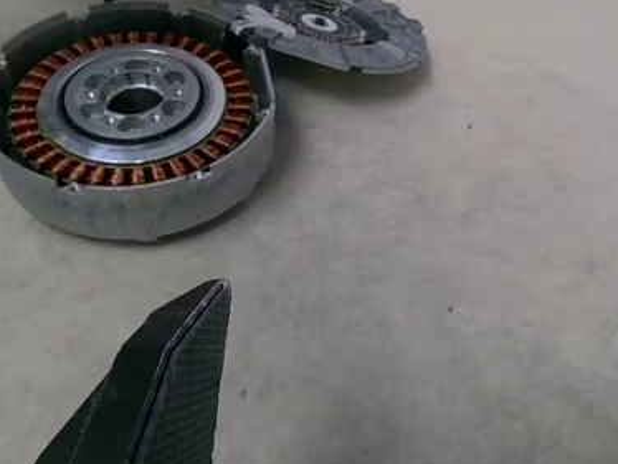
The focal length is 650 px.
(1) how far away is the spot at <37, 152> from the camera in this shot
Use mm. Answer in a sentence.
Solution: The camera is separated from the spot at <37, 152> by 192mm.
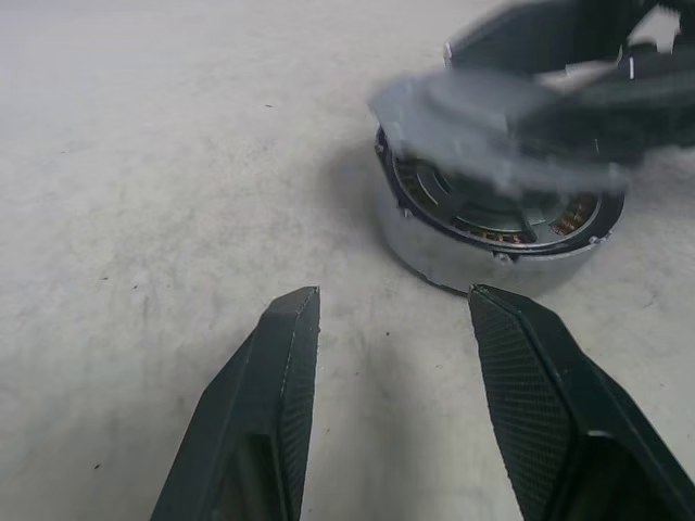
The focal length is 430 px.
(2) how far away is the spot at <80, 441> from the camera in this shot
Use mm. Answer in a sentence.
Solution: The camera is separated from the spot at <80, 441> by 105mm.
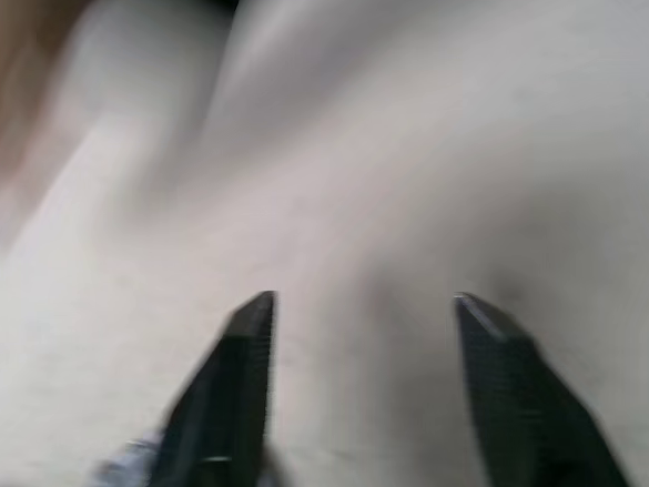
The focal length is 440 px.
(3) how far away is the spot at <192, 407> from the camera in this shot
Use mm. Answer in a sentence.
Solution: The camera is separated from the spot at <192, 407> by 67mm.
